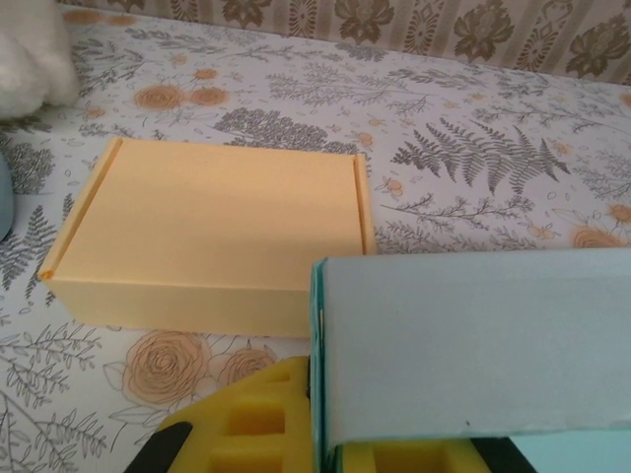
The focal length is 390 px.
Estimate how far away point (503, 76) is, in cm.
42.7
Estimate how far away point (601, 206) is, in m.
0.301
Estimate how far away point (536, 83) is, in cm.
42.6
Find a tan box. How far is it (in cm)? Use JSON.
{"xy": [191, 236], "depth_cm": 18.6}
